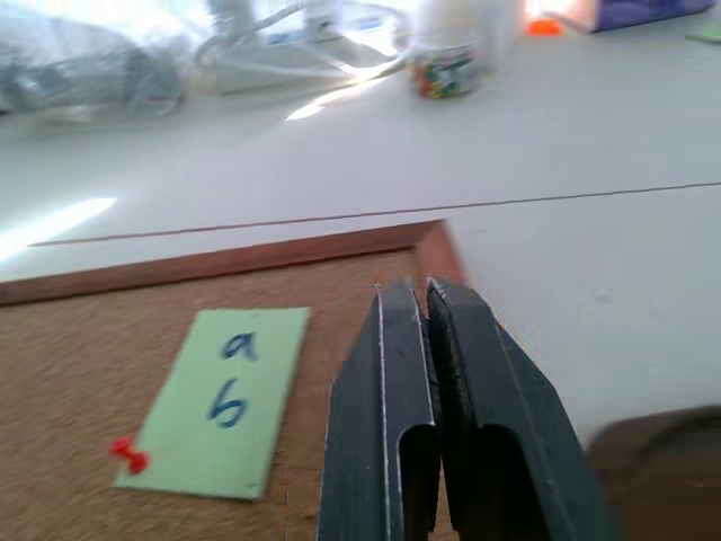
**Question:** Measure the surface at (662, 420) to the surface at (525, 44), straight line.
**Answer:** Estimated: 44 cm.

**Question:** Which of these two is further from the camera: the surface at (439, 214), the surface at (662, 420)?
**Answer:** Looks like the surface at (439, 214).

**Question:** I need to know which of the surface at (450, 256) and the surface at (196, 479) is farther from the camera.
**Answer:** I'd go with the surface at (450, 256).

**Question:** How far off is the surface at (176, 387) from whoever took this picture?
**Answer:** Looks like 18 cm.

**Question:** Please estimate how far the surface at (450, 256) lies from the surface at (196, 479).
**Answer:** Around 14 cm, point to point.

**Question:** Could you tell me how far apart the surface at (439, 214) and the surface at (259, 431) really are?
**Answer:** It comes to 16 cm.

